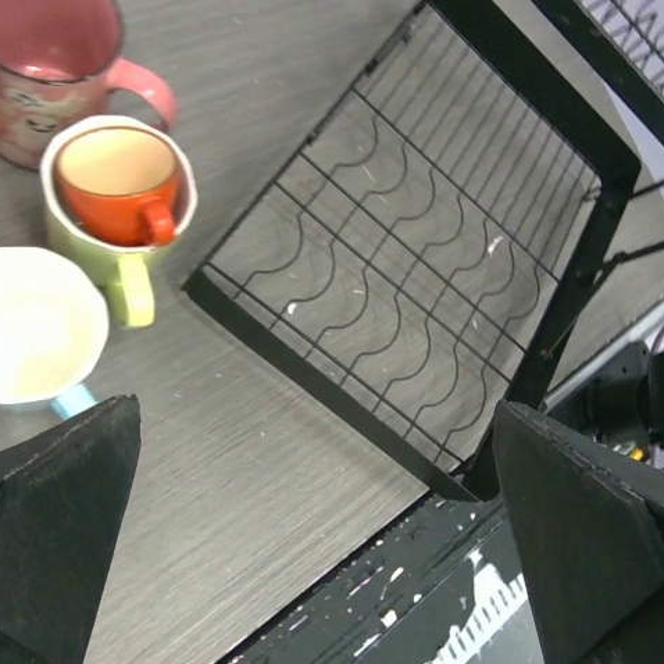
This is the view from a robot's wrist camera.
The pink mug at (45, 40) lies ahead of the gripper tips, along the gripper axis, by 31.5 centimeters.
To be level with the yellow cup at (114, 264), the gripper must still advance 17.5 centimeters.
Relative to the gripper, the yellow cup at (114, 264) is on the left.
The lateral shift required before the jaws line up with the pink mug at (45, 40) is 17.9 centimeters to the left.
